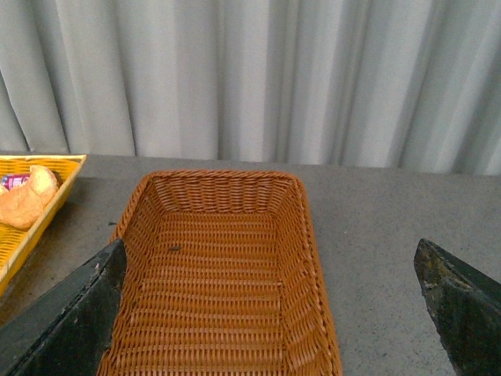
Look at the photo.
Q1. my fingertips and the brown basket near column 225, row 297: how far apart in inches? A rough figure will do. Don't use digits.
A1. thirteen inches

